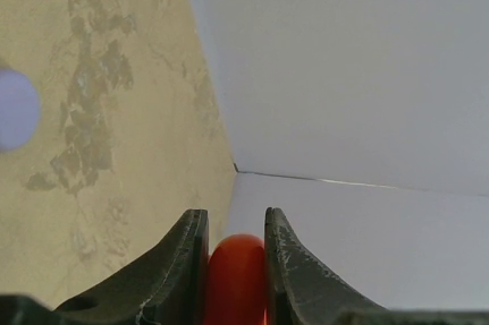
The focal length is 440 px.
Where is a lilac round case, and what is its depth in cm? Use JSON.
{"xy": [0, 109], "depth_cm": 24.8}
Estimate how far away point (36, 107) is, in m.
0.277
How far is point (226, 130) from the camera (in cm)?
84.6
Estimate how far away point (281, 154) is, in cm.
91.5
